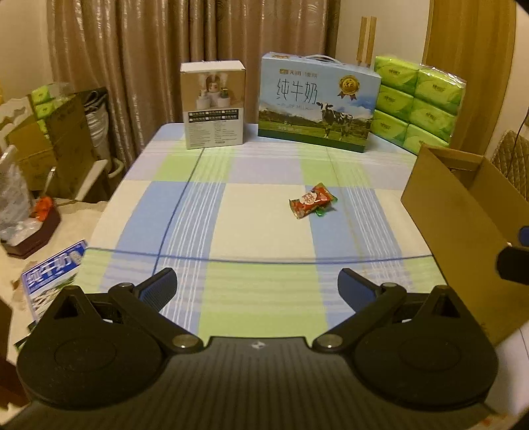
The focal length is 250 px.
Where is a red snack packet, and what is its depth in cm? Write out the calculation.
Location: (318, 196)
Edge pixels: (293, 211), (328, 190)
Span in pixels = sqrt((328 - 293)^2 + (211 - 190)^2) = 41 px
True span: about 6.8 cm
Distance from the camera = focal length * true span / span in pixels = 250 * 6.8 / 41 = 41.5 cm
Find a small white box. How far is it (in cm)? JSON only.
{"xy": [212, 87], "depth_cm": 45.0}
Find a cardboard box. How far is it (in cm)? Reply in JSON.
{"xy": [467, 211], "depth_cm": 25.1}
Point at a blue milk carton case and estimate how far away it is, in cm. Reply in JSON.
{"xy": [314, 99], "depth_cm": 50.7}
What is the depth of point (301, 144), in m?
0.576
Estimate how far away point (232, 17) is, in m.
1.012
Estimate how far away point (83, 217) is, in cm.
72.8
